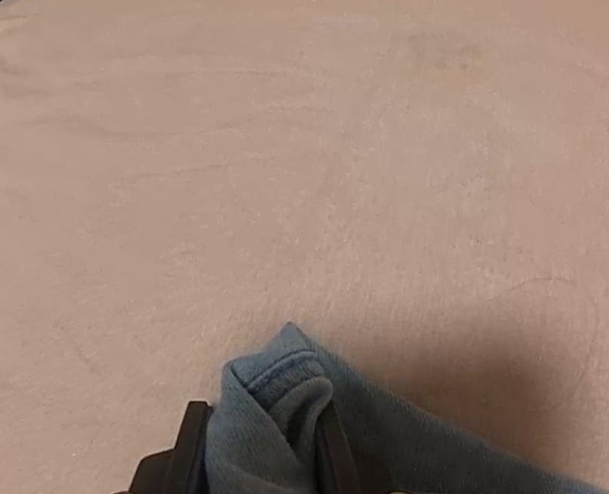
Q: What distance is the spot at (265, 410) from the camera at? Reply in plain English.
A: Estimated at 11.0 cm.
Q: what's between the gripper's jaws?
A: a bunched fold of blue fabric
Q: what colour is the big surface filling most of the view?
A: It's a pinkish beige.
Q: Estimate the distance from the camera to the surface at (116, 317). Reply in plain English.
A: 13.5 cm, roughly.
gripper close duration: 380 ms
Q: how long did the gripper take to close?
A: The gripper took 380 ms to close.
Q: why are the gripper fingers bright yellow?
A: They're not, they're black
